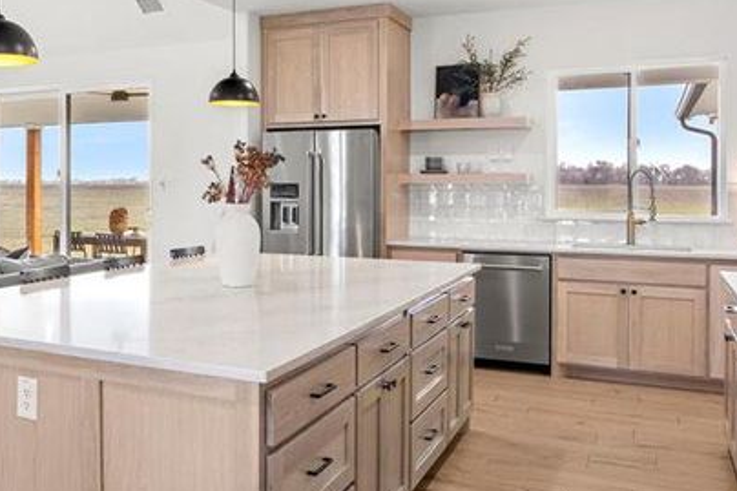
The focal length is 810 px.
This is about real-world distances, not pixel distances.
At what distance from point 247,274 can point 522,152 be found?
3.72 m

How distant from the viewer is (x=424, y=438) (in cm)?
355

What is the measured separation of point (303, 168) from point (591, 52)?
228 cm

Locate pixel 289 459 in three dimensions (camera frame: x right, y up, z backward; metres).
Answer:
(-0.22, -0.56, -2.16)

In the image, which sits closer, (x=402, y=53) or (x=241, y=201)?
(x=241, y=201)

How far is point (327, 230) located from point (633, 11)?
2.70 meters

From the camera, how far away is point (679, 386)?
584cm

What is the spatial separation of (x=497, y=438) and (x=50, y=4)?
5.27 meters

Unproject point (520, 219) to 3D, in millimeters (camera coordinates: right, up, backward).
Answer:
(1116, 210, -6614)

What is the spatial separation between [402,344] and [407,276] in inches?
28.4

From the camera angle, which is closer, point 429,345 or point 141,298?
point 141,298

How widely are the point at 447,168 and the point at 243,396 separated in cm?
482

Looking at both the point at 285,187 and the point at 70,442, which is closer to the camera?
the point at 70,442

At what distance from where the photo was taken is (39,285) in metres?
3.19

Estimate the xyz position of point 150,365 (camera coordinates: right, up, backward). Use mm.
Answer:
(-566, -313, -2044)

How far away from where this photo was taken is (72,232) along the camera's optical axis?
7664 millimetres

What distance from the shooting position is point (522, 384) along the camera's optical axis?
572 cm

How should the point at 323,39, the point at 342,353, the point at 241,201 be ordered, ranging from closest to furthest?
the point at 342,353, the point at 241,201, the point at 323,39

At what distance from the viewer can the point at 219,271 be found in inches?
140

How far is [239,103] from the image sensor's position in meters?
4.61

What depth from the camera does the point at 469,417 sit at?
457cm

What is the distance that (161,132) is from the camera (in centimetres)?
708

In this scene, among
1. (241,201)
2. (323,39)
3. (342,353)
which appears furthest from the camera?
(323,39)
